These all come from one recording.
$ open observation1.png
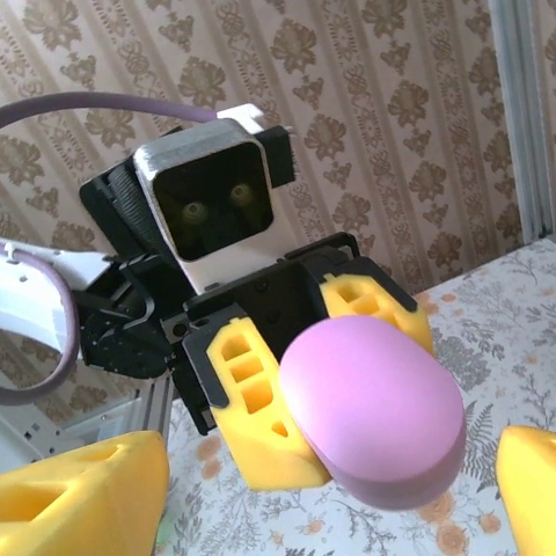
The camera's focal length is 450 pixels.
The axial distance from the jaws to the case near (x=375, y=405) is 2 cm.
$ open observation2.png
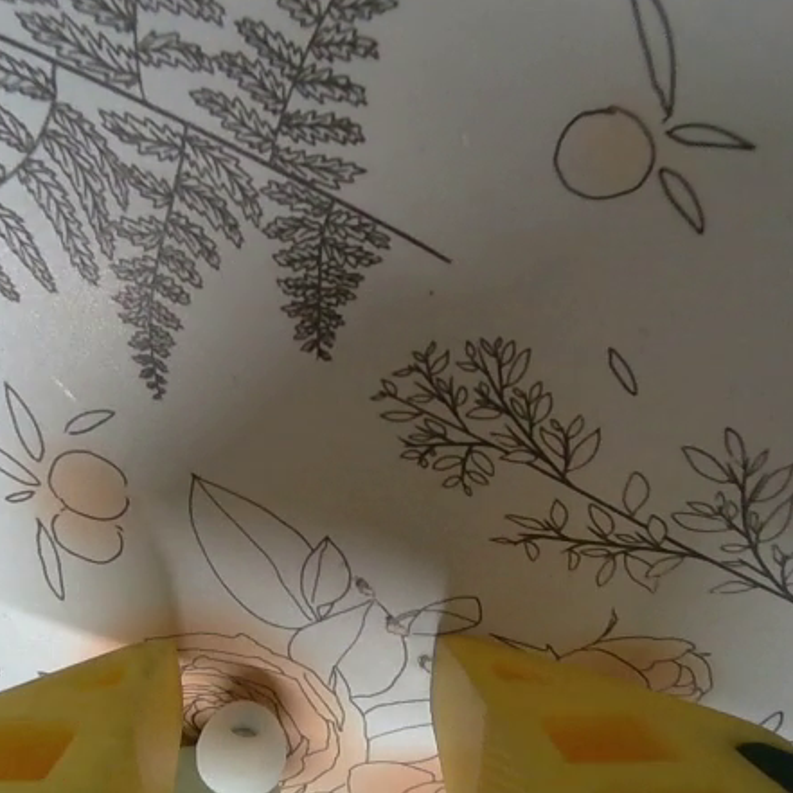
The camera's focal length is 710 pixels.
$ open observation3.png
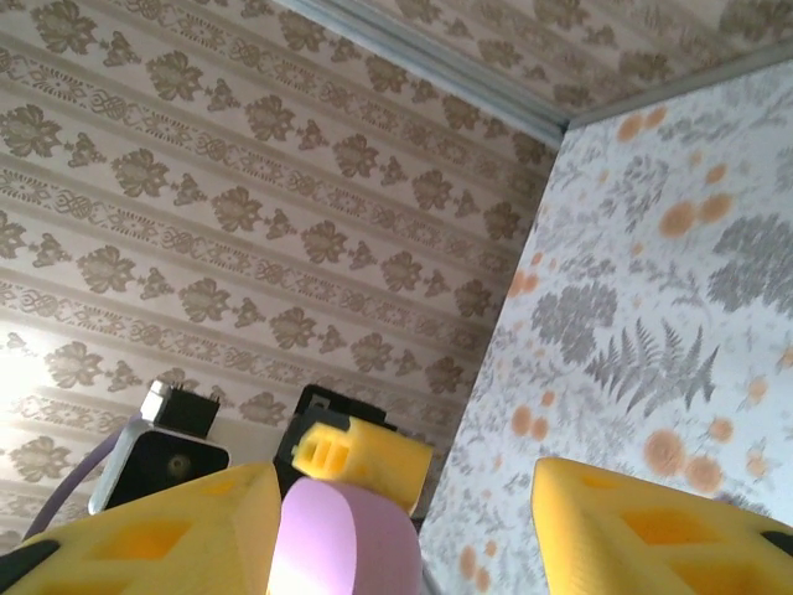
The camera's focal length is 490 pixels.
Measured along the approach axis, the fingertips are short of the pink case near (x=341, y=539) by 2 cm.
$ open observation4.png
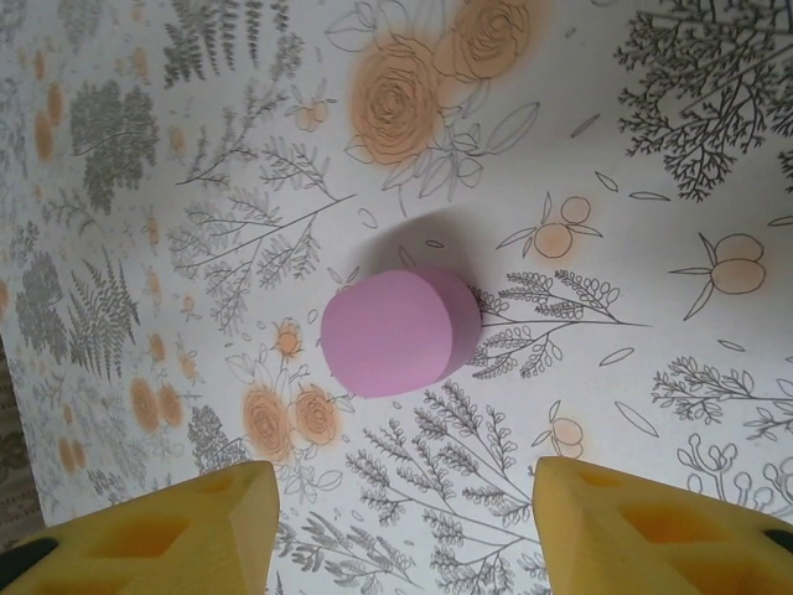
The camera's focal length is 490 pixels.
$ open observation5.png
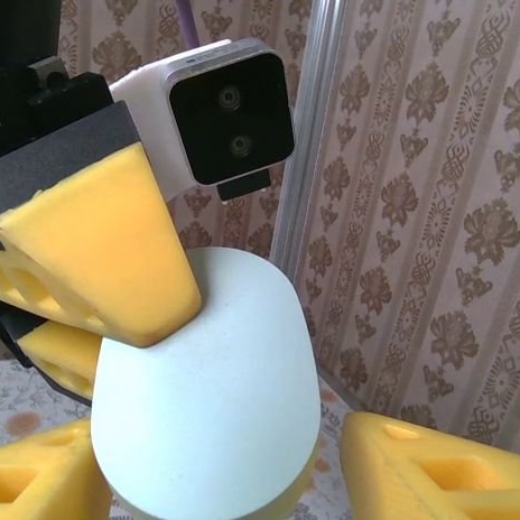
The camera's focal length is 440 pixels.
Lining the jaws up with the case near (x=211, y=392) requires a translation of 0 cm left and 2 cm up.
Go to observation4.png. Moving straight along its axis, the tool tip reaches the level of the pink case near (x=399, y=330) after 7 cm.
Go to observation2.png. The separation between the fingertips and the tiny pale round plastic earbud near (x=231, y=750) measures 2 cm.
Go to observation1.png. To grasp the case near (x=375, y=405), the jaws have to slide right.
